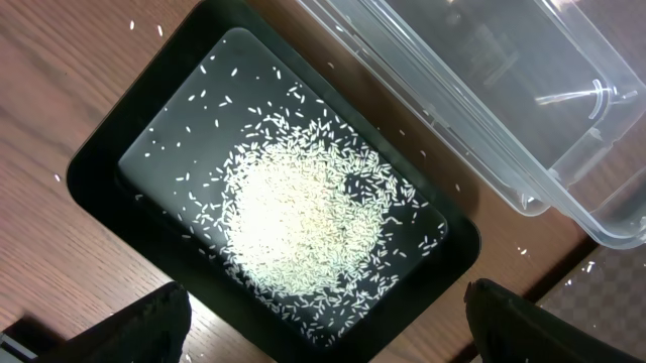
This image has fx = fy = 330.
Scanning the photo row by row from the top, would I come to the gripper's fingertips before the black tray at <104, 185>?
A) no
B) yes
A
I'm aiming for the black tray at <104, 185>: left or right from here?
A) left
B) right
A
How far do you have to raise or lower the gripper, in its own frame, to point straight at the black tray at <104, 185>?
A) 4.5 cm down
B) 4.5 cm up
A
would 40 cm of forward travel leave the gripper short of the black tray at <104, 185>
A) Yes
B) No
B
